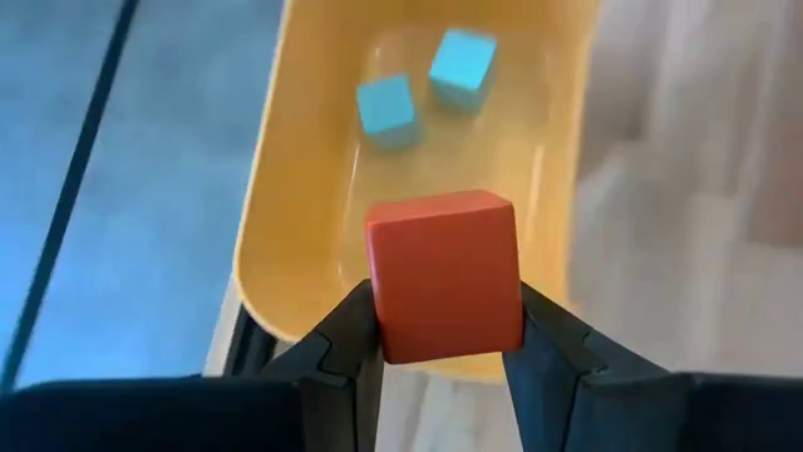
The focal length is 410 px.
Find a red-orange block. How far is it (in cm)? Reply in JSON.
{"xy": [439, 237], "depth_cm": 7.9}
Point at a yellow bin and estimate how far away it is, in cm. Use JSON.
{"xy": [503, 151], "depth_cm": 23.6}
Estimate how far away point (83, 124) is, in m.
1.39
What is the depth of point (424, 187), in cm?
24.2
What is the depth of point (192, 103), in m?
1.30
